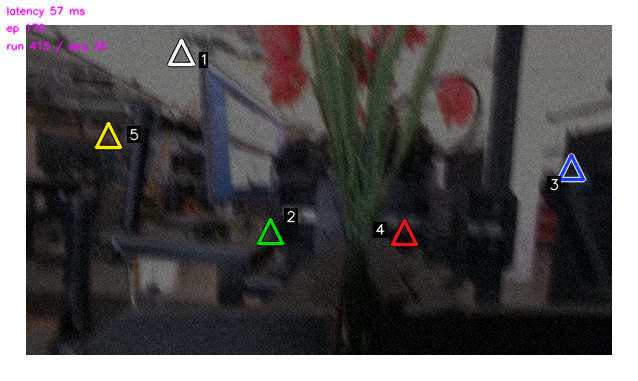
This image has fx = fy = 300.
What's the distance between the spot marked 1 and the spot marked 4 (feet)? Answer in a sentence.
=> Taking depth into account, the spot marked 1 and the spot marked 4 are 13.7ft apart.
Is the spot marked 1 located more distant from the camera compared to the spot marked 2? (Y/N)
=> Y.
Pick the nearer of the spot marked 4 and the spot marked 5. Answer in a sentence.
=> Between the spot marked 4 and the spot marked 5, the lens is nearest to the spot marked 4.
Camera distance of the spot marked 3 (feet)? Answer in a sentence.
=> The camera is separated from the spot marked 3 by 7.6ft.
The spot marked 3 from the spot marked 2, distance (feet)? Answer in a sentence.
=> The vector from the spot marked 3 to the spot marked 2 has a length of 8.2ft.
